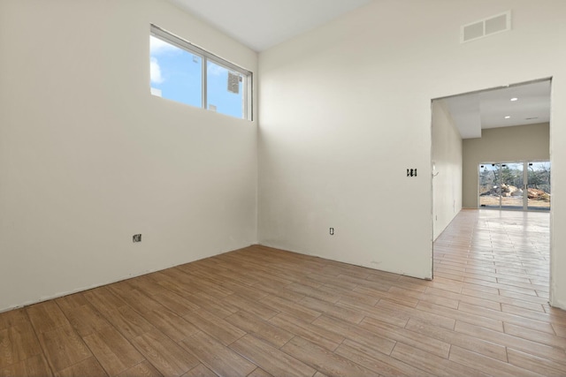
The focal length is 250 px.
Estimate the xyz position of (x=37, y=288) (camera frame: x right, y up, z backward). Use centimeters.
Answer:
(-238, -97, -244)

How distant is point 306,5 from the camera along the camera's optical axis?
3480mm

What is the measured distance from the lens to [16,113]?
7.61 ft

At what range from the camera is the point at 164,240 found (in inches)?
135

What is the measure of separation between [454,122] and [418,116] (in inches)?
251

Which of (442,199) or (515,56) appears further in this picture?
(442,199)

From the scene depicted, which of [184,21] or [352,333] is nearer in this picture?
[352,333]

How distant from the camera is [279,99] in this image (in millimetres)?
4473

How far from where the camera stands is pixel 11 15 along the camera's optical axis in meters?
2.29

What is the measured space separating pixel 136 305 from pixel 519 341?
3134 mm

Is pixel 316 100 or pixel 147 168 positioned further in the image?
pixel 316 100

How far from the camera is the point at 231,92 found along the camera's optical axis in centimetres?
444

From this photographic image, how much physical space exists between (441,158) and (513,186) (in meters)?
6.63

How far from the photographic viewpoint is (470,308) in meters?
2.29

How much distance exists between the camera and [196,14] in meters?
3.65

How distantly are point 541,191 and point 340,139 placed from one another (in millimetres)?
10593

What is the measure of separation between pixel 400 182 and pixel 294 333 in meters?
2.24

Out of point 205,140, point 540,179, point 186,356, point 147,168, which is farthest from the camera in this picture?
point 540,179

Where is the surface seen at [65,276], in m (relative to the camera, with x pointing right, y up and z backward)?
(-2.26, -0.92, -2.61)

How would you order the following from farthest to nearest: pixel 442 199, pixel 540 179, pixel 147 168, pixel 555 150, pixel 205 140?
pixel 540 179
pixel 442 199
pixel 205 140
pixel 147 168
pixel 555 150

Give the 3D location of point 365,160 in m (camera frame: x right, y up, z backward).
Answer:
(1.15, 0.39, -3.50)

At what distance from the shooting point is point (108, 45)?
2.86 metres

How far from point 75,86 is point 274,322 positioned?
10.2 feet
